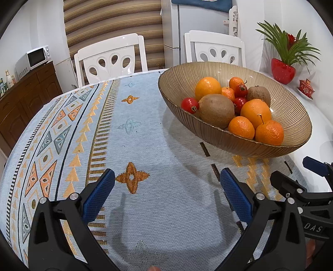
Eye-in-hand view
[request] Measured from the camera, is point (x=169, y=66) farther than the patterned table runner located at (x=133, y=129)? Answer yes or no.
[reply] Yes
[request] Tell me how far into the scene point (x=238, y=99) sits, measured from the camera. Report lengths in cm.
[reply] Somewhere near 21.5cm.
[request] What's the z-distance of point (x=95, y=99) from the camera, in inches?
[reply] About 12.5in from the camera.
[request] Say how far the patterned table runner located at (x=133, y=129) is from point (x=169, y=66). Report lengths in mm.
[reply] Roughly 1205mm in a straight line.
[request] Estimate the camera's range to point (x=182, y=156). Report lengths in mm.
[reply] Roughly 169mm from the viewpoint.
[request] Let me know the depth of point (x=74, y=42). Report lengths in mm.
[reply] About 1022mm from the camera.
